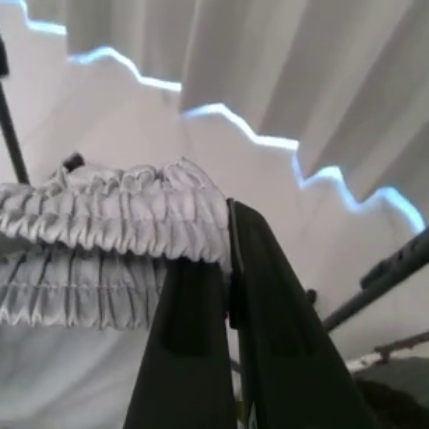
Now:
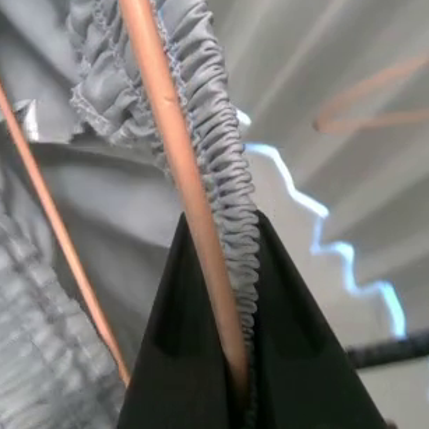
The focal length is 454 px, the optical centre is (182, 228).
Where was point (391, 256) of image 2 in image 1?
[378, 159]
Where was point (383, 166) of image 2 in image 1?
[331, 71]
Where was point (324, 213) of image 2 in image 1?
[294, 145]
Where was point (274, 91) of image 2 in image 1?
[191, 46]
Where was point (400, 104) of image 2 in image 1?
out of view
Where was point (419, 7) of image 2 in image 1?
out of view
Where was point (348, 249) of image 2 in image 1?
[334, 170]
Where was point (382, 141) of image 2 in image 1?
[319, 46]
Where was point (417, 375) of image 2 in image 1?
out of view
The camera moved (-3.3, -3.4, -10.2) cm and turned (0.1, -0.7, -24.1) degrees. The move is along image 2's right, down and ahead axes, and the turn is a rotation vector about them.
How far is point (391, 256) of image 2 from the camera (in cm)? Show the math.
Same point in image 1: (378, 159)
Lens distortion: small
Without the rotation = (378, 159) rotated by (-0.1, 0.7, 24.1) degrees = (395, 247)
Parallax in y = 247 - 256 = -9 px, too small to triangulate
Estimated depth ≈ 127.0 cm
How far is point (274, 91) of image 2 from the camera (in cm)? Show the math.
Same point in image 1: (191, 46)
Lens distortion: small
Without the rotation = (191, 46) rotated by (-0.1, 0.7, 24.1) degrees = (270, 67)
Parallax in y = 67 - 91 = -24 px
Pixels from centre = 67 - 228 = -161 px
Depth = (focal length * move down - pixels from centre * move ahead) / parallax = (454 * (-3.4) - (-161) * (-10.2)) / (-24) = (-1543.6 - 1642.2) / (-24) = -3185.8 / (-24) = 132.7 cm
